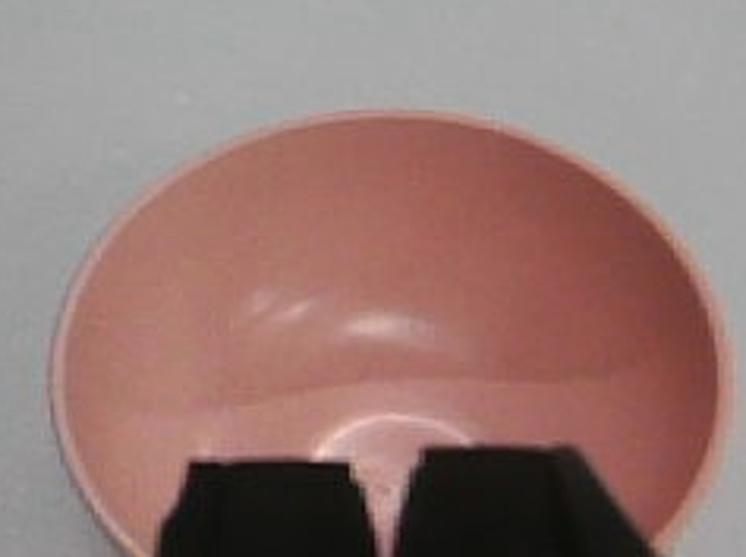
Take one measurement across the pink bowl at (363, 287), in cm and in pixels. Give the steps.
True size ≈ 14.9 cm
Opposite edges: (56, 345), (717, 320)
Size in pixels = sqrt((717 - 56)^2 + (345 - 320)^2) = 661 px
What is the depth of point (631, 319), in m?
0.37
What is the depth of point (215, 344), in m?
0.38
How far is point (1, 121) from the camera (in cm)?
45.4
